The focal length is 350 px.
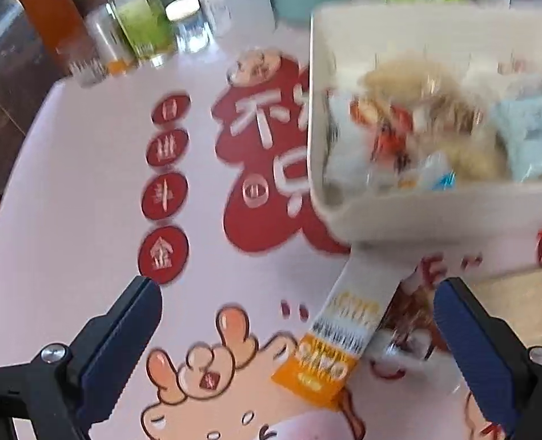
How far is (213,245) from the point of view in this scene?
303mm

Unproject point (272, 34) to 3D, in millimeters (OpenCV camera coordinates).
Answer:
(-1, -260, 446)

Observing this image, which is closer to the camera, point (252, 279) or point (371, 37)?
point (252, 279)

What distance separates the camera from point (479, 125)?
0.255 metres

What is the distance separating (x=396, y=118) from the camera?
28.1 cm

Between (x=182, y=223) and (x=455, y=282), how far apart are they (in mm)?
263

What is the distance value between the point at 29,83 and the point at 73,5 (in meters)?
1.177

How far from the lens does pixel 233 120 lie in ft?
1.220

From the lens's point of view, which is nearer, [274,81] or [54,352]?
[54,352]

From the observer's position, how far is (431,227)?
0.761 feet

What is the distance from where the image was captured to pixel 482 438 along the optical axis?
0.179 m

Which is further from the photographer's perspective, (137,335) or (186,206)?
(186,206)

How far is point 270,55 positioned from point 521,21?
0.317 meters

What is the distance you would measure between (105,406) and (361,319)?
18.6cm

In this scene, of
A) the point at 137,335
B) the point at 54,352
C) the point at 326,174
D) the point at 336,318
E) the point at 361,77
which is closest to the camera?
the point at 54,352

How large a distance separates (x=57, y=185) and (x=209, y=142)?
21.7 cm

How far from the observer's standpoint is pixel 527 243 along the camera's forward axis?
23.5 cm

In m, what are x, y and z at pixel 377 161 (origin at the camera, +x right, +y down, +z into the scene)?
(0.083, -0.045, 0.263)

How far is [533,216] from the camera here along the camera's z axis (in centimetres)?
20.7

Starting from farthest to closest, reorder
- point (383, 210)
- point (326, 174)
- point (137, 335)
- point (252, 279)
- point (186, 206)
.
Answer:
point (186, 206), point (252, 279), point (326, 174), point (383, 210), point (137, 335)

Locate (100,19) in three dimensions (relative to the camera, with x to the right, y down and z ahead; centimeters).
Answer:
(-25.0, -27.7, 40.0)

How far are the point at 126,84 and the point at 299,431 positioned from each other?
0.487 m

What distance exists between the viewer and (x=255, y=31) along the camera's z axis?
44.5 cm
